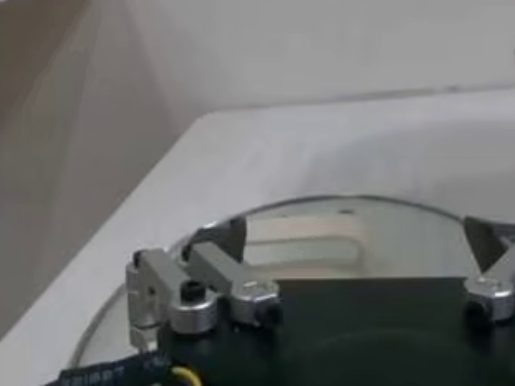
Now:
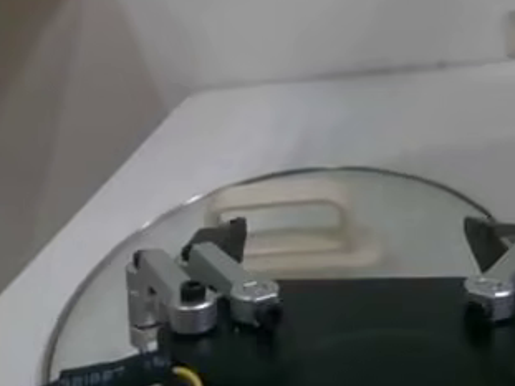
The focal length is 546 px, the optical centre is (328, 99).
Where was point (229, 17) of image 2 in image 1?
[242, 40]
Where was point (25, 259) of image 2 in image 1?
[34, 276]
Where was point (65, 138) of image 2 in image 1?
[77, 157]
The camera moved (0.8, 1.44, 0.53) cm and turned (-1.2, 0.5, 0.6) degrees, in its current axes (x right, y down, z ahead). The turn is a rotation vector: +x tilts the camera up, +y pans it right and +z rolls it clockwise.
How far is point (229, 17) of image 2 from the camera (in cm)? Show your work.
Same point in image 1: (242, 40)
Lens distortion: small
With the camera's turn undone = (242, 40) rotated by (1.2, -0.5, -0.6) degrees = (236, 29)
Disparity in y = 29 - 17 = 12 px
Pixels from centre = 29 - 99 = -70 px
Depth = (focal length × move down - pixels from centre × move ahead) / disparity = (546 × 1.44 - (-70) × 0.53) / 12 = (786.24 - (-37.1)) / 12 = 823.34 / 12 = 68.6 cm
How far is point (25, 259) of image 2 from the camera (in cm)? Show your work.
Same point in image 1: (34, 276)
Lens distortion: small
With the camera's turn undone = (34, 276) rotated by (1.2, -0.5, -0.6) degrees = (32, 267)
Disparity in y = 267 - 259 = 8 px, too small to triangulate
Depth ≈ 85.2 cm
